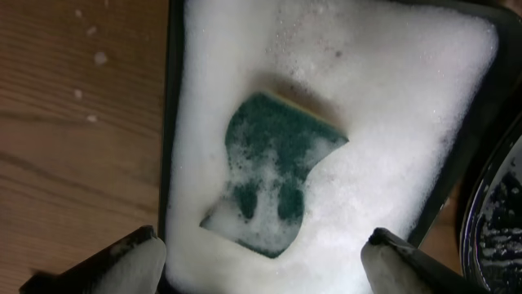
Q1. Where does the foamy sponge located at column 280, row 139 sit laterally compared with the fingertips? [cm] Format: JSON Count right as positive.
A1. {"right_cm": 1.3}

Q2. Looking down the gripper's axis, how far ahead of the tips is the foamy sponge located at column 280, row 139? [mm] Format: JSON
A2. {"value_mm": 102}

